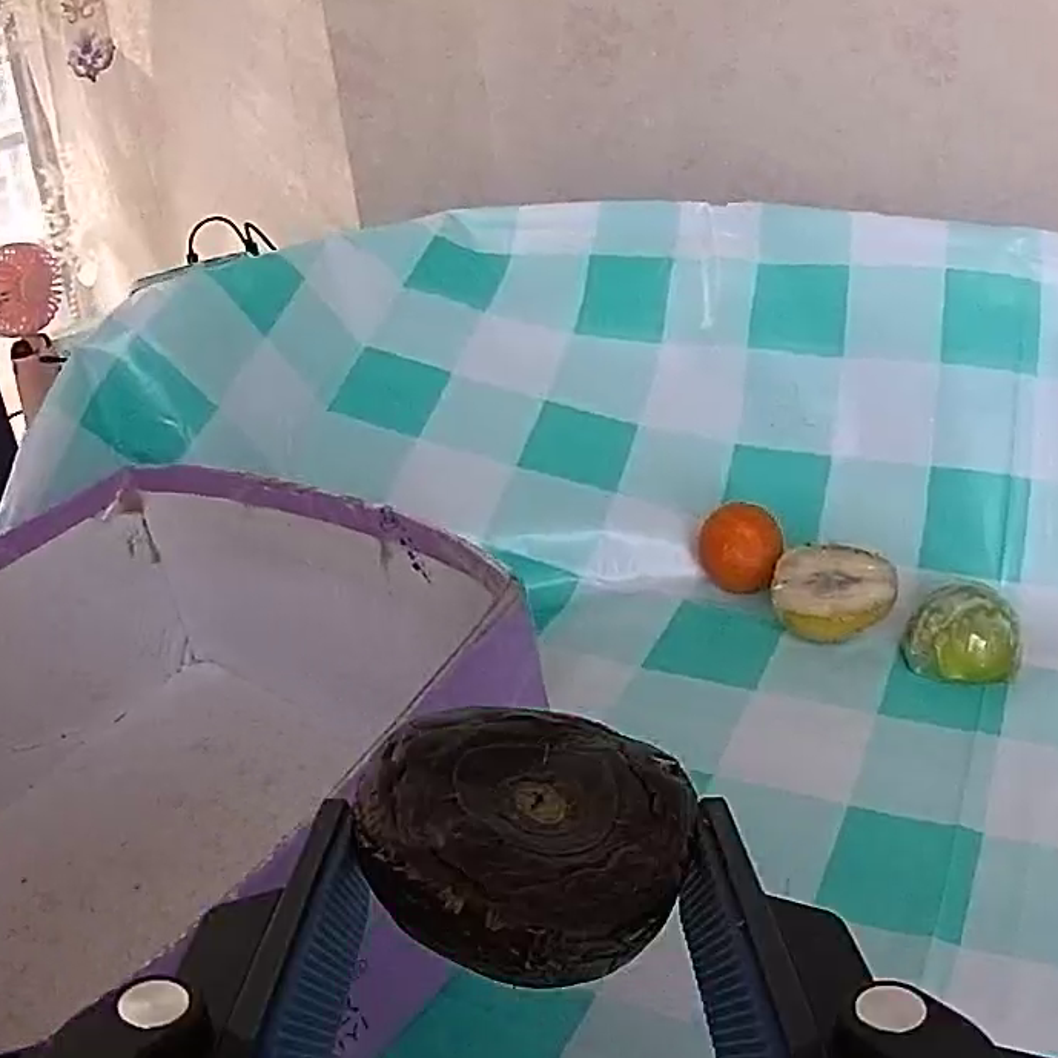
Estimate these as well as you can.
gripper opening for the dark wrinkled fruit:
0.04m
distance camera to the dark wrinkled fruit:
0.11m
